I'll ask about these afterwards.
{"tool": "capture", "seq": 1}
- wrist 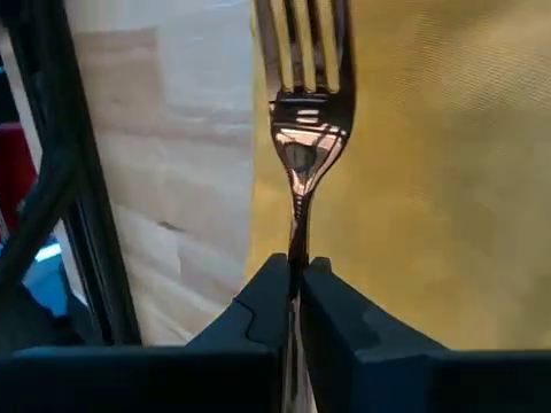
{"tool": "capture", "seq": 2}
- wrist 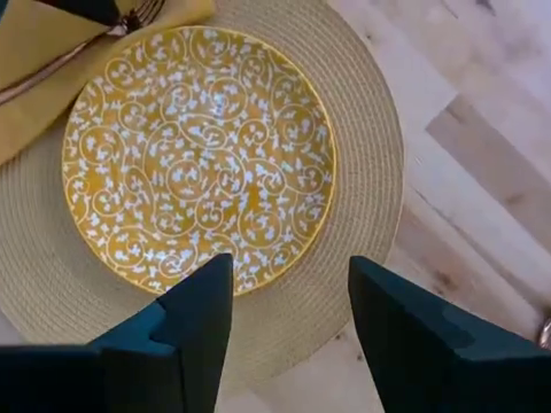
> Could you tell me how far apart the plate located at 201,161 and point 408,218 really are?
18.4 centimeters
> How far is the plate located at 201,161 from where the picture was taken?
31.3 centimeters
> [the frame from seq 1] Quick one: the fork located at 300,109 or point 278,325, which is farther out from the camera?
the fork located at 300,109
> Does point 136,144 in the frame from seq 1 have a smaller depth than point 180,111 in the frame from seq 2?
yes
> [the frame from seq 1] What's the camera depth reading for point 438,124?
10.8 centimeters
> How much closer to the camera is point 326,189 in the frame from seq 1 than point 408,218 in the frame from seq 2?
18.0 centimeters
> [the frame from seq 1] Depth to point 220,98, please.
17.4 centimeters
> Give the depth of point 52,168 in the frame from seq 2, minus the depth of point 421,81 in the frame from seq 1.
20.2 centimeters
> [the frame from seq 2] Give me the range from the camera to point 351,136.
32.1 centimeters
